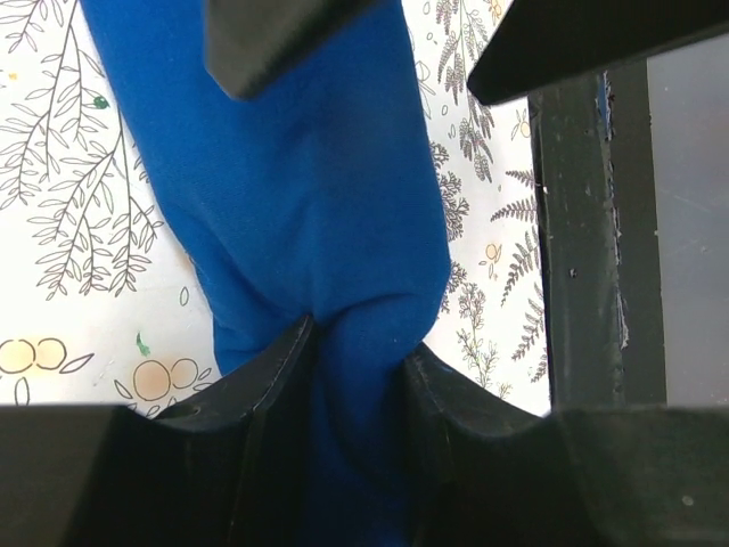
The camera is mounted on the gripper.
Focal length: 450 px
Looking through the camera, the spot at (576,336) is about 25.9 cm away.
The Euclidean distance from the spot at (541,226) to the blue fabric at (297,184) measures 17.8 cm.
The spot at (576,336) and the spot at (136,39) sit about 25.5 cm from each other.
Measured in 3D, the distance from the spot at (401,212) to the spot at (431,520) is 7.3 cm.
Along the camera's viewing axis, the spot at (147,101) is 12.3 cm out.
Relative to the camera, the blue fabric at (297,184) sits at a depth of 11.4 cm.
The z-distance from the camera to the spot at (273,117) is 11.4 cm.
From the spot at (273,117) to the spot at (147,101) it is 3.9 cm.
